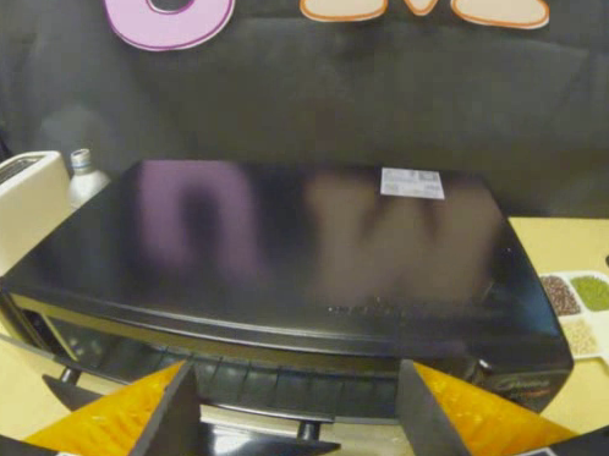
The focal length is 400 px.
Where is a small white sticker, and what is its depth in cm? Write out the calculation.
Pixel: (411, 182)
Opposite edges: (381, 181), (443, 186)
Size in the image = sqrt((443 - 381)^2 + (186 - 181)^2) = 62 px
True size ≈ 4.9 cm
Distance from the camera = focal length * true size / size in the image = 400 * 4.9 / 62 = 31.6 cm
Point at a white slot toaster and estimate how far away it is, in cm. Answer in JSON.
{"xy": [1, 210], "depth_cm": 40.5}
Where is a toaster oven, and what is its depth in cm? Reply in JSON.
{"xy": [296, 274], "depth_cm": 20.7}
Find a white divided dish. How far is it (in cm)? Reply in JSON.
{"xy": [596, 314], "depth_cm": 37.1}
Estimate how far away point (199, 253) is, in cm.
22.6
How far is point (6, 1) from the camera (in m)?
0.533
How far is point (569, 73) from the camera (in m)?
0.478
